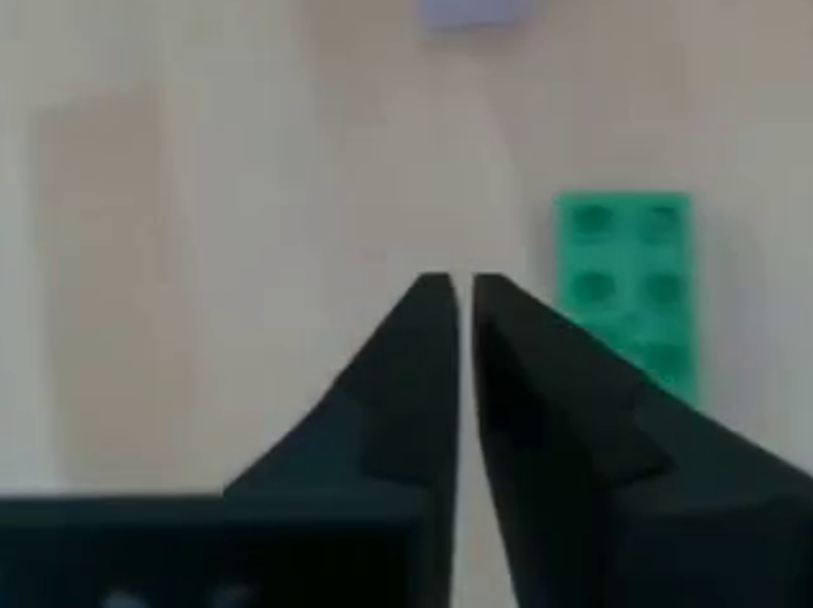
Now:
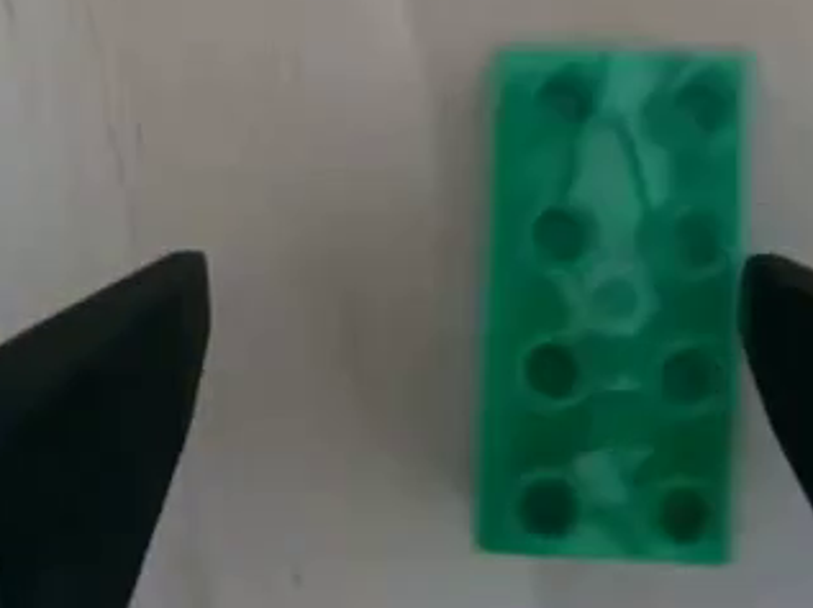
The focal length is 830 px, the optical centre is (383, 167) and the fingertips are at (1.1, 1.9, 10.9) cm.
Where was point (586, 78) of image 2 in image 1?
[606, 208]
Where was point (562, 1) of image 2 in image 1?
[590, 166]
